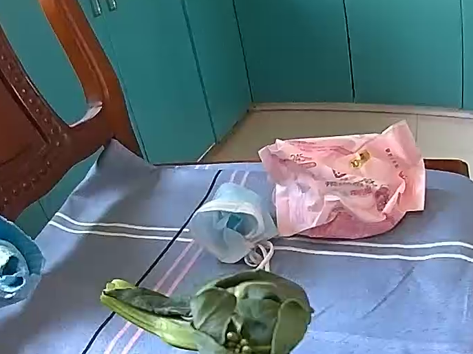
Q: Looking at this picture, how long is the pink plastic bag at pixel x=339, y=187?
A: ~5.1 inches.
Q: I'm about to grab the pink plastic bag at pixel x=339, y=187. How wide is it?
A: ~3.3 inches.
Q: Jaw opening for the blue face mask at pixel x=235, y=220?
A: ~2.3 inches.
